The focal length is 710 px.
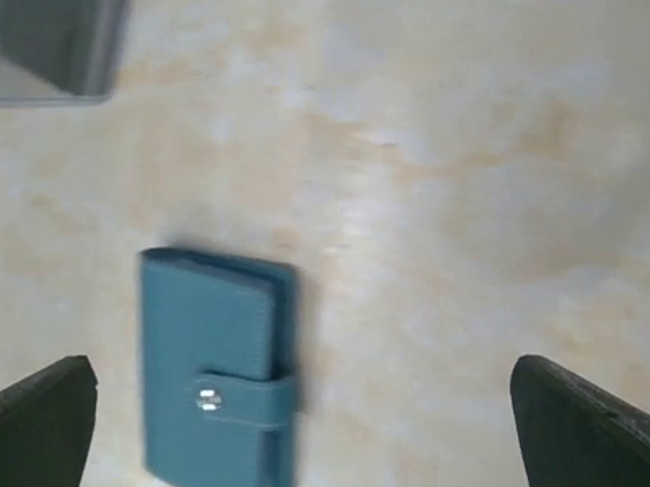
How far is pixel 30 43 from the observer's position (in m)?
0.33

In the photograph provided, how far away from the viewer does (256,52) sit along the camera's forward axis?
10.97 inches

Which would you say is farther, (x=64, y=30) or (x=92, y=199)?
(x=92, y=199)

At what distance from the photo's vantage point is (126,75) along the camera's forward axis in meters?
0.32

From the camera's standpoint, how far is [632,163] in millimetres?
208

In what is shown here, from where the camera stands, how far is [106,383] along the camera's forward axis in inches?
14.30

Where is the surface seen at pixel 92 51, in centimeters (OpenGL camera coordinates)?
(-10.3, 8.5, -31.4)

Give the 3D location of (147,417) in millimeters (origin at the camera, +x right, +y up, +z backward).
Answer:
(-82, -80, -319)

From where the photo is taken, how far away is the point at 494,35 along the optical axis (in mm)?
226

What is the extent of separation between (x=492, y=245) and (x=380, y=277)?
46mm

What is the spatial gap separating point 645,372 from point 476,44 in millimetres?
116

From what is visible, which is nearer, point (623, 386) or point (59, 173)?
point (623, 386)

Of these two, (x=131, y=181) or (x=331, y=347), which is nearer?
(x=331, y=347)

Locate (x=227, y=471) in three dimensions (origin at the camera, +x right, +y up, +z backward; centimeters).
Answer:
(-4.2, -9.7, -29.6)

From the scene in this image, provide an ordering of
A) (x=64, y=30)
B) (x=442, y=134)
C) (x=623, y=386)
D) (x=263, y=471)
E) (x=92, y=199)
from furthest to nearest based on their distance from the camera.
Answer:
(x=92, y=199)
(x=64, y=30)
(x=263, y=471)
(x=442, y=134)
(x=623, y=386)

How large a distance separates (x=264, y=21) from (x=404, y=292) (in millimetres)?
116

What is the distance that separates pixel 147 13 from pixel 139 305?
13.4 cm

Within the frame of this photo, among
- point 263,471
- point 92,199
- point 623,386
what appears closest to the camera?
point 623,386

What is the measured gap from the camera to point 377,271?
262 millimetres

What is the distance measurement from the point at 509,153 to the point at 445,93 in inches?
1.18

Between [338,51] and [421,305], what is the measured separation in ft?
0.32

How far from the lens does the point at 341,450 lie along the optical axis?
0.932 feet

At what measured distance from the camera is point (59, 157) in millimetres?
356
